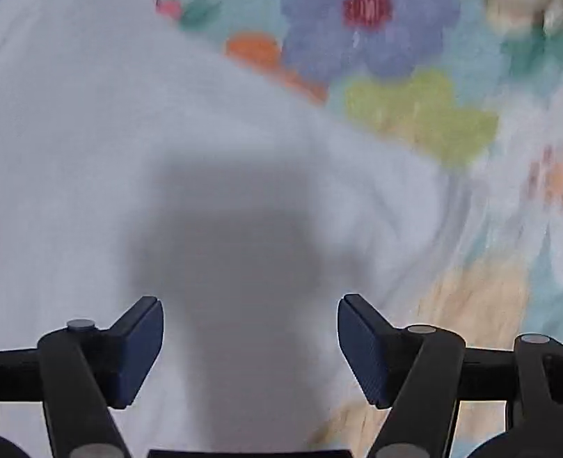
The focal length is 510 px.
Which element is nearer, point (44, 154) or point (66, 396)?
point (66, 396)

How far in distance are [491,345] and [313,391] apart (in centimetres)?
11.2

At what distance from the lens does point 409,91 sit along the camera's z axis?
36.9cm

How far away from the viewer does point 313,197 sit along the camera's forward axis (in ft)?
1.184

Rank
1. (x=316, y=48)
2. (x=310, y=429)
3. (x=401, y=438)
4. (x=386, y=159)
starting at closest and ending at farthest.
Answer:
(x=401, y=438) < (x=310, y=429) < (x=386, y=159) < (x=316, y=48)

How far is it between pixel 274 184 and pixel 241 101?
81 millimetres

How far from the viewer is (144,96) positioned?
0.443 metres

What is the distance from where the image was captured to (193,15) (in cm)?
47.2

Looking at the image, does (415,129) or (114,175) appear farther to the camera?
(114,175)

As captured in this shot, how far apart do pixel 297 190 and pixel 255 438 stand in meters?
0.172

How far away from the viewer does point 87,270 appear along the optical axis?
1.293 ft

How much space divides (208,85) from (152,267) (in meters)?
0.160

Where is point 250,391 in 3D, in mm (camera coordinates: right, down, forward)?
(-19, 105, 324)

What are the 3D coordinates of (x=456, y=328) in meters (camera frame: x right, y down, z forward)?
(0.106, 0.061, 0.300)

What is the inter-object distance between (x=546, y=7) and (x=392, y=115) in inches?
6.20

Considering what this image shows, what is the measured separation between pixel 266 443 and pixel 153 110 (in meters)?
0.286

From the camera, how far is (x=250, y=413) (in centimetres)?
31.8

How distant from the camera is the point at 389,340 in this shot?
0.105 m

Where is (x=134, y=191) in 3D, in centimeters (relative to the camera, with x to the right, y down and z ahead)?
(-11.8, -3.0, 40.8)

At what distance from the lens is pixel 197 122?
0.414 meters

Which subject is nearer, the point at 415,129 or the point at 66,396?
the point at 66,396

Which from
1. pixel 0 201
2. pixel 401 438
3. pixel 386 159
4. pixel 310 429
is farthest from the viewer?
pixel 0 201

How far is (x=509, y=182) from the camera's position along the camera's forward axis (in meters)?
0.322
